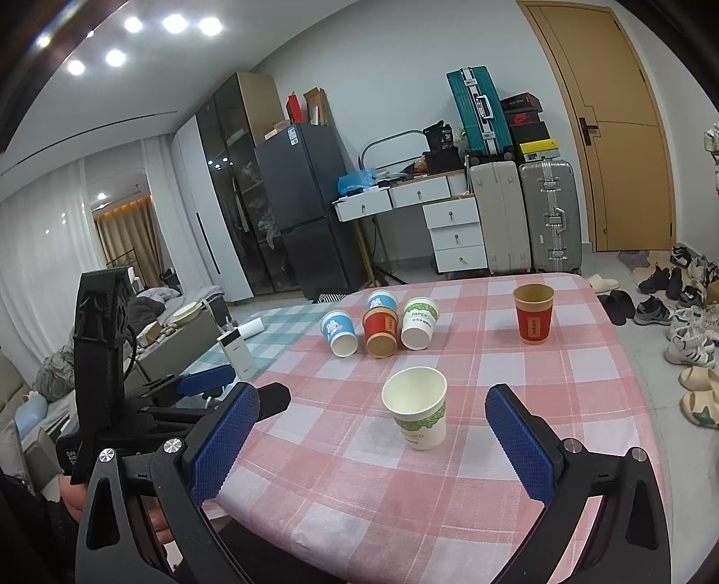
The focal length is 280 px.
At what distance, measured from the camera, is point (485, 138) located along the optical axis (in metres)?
1.341

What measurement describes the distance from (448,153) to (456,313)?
55.08 inches

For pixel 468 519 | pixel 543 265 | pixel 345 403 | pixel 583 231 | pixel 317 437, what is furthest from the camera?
pixel 583 231

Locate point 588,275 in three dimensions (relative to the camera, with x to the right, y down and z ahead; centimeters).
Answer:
(147.6, -24.8, 143.1)

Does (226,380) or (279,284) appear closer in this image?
(226,380)

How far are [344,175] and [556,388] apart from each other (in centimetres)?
232.6

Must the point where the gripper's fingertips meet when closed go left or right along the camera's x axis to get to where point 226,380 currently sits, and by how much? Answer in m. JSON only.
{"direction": "left", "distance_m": 0.140}

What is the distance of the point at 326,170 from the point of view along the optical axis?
198.6cm

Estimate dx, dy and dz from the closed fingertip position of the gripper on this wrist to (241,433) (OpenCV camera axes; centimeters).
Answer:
(-5.3, 1.2, -3.4)

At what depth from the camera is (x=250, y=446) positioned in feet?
1.240

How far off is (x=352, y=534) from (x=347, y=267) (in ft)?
6.828

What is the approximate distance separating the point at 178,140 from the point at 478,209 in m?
3.421

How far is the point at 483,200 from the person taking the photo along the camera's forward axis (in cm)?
150.5

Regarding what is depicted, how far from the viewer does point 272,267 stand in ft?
8.653

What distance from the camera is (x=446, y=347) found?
1.600 ft

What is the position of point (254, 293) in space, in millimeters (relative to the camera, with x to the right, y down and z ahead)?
(-1321, -216, 2929)

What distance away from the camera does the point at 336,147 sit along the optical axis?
2.100 metres

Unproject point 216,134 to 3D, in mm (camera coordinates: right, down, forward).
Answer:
(-1603, -1843, 2089)

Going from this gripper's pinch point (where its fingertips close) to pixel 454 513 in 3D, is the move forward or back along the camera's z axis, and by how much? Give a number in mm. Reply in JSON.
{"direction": "forward", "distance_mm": 87}

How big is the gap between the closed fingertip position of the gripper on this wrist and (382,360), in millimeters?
385

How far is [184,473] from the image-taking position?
0.061m

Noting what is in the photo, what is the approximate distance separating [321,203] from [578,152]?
6.841 ft

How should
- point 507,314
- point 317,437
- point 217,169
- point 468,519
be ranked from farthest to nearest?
point 217,169 → point 507,314 → point 317,437 → point 468,519

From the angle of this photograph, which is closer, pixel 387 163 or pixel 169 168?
pixel 387 163

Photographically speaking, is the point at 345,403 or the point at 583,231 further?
the point at 583,231

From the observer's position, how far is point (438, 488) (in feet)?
0.824

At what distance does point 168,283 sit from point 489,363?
477.3 centimetres
